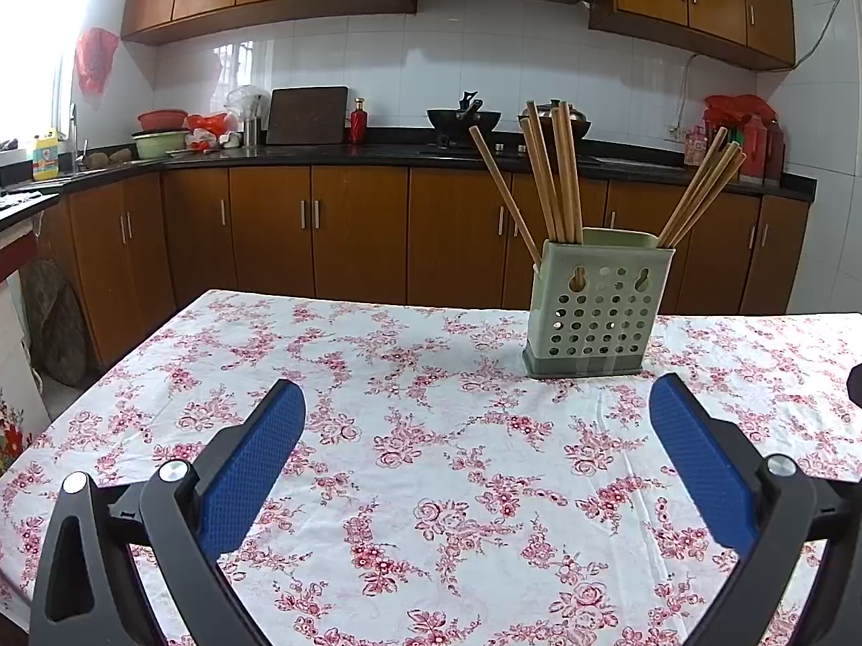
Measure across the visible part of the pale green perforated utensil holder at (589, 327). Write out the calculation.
Real size: about 15.5 cm
Edges: (589, 375), (608, 229)
Apparent size = sqrt((608 - 589)^2 + (375 - 229)^2) = 147 px
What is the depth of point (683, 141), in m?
2.043
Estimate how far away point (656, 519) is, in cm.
22.8
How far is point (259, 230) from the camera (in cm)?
151.1
